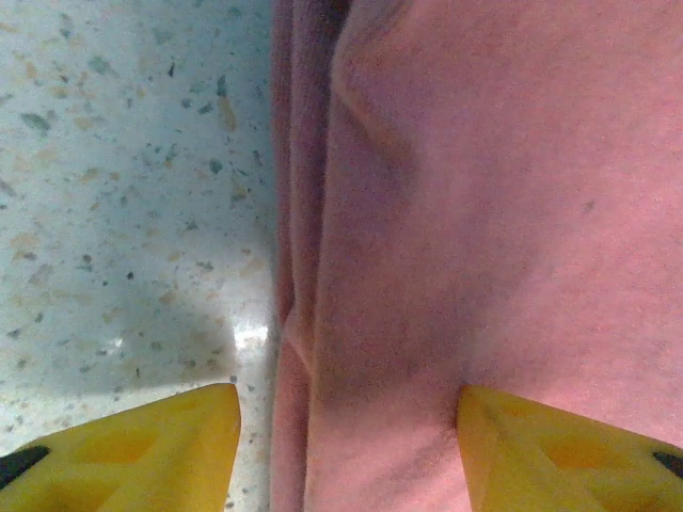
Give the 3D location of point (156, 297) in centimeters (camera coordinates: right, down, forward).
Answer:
(-3.9, 0.9, 8.8)

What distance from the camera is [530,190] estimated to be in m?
0.082

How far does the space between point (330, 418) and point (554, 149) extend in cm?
7.1

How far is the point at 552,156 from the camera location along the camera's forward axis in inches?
3.17

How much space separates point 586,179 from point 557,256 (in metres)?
0.017

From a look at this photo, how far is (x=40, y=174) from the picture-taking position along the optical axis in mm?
73

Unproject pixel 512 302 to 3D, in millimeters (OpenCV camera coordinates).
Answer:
(37, 10, 89)

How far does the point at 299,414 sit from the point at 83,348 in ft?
0.160

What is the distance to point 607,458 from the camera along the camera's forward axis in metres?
0.064

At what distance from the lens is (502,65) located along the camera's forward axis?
2.87 inches

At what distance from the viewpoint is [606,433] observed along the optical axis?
0.068m

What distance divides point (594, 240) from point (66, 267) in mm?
109

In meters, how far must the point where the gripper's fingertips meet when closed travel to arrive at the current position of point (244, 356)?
0.027

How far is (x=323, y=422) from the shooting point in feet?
0.288

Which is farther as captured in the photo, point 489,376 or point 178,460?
point 489,376

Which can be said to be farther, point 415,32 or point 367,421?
point 367,421

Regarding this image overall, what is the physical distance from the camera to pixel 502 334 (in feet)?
0.296

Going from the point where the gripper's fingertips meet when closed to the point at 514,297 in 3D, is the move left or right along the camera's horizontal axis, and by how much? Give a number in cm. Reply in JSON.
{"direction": "right", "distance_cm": 3.6}

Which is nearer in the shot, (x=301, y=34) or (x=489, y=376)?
(x=301, y=34)

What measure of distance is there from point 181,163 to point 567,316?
89 mm

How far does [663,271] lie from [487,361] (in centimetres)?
4.6

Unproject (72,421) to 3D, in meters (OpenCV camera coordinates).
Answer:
(-0.062, 0.038, 0.095)

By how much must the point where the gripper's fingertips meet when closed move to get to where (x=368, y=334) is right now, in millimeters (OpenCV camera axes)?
(4, -19, -13)

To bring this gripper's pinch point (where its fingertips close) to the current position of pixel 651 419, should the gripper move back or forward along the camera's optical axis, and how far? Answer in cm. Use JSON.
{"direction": "forward", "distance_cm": 1.9}

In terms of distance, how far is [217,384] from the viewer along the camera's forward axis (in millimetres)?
87
